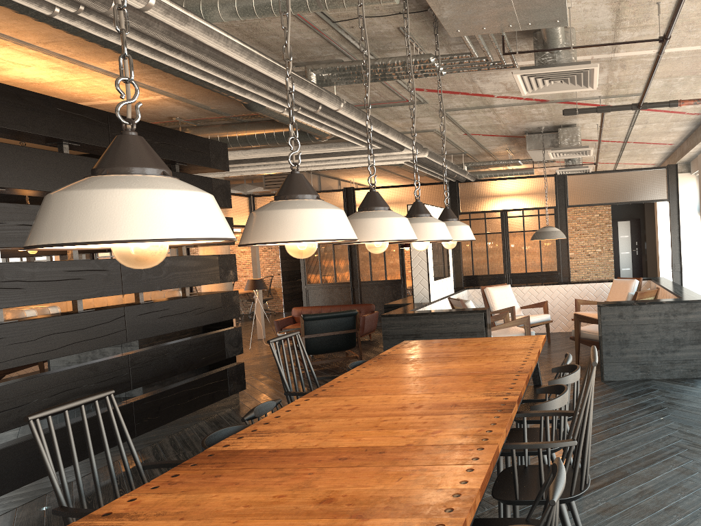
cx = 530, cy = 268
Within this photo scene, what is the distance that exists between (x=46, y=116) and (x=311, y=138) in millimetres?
2389

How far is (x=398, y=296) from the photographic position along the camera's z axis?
11.7 meters

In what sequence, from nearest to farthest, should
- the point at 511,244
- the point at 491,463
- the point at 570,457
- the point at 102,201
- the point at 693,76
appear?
the point at 102,201 → the point at 491,463 → the point at 570,457 → the point at 693,76 → the point at 511,244

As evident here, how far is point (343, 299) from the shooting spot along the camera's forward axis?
11801 mm

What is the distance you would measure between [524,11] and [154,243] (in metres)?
2.69

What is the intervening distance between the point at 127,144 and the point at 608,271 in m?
14.1

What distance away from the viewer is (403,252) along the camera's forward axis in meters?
11.6

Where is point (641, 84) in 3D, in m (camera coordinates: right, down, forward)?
(1.14, -1.92, 5.94)

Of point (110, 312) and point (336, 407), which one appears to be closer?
point (336, 407)

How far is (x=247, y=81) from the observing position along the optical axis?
397 centimetres

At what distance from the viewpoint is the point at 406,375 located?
3.30 metres

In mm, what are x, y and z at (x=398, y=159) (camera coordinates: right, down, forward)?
(-1737, -1432, 7452)

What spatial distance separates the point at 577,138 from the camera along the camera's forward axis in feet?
25.3

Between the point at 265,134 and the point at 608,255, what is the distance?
33.2 feet

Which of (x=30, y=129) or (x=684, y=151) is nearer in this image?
(x=30, y=129)

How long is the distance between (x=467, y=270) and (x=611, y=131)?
4.46 meters

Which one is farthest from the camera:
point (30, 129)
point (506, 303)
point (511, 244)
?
point (511, 244)

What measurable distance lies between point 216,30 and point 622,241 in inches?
589

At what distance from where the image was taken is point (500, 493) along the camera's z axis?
7.94 ft

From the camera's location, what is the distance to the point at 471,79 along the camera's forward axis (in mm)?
5395

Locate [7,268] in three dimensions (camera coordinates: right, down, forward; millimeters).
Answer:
(-3359, -4, 3656)

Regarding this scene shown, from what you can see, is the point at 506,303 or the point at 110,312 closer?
the point at 110,312

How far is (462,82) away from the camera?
5.49 meters
